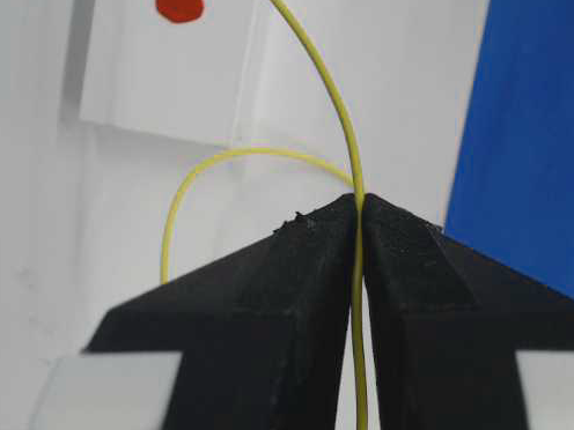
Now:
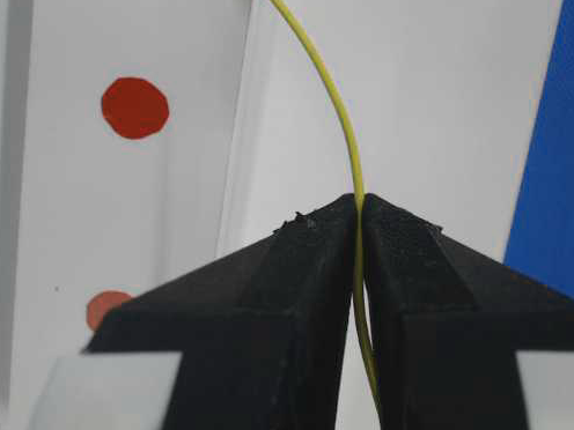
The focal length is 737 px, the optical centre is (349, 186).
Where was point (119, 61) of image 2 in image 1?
out of view
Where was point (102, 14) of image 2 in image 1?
out of view
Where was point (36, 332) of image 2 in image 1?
[112, 14]
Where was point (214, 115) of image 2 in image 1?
out of view
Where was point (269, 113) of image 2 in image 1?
out of view
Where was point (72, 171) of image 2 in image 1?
out of view
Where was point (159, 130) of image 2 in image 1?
out of view
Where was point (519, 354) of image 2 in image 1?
on the gripper
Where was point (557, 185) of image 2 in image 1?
out of view
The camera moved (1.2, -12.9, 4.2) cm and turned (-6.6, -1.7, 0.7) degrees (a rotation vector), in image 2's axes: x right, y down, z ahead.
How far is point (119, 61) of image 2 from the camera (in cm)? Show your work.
Match in image 1: out of view, so can't triangulate
Depth by eye ≈ 18.6 cm
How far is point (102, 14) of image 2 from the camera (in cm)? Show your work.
Match in image 1: out of view, so can't triangulate
Depth by eye ≈ 18.3 cm
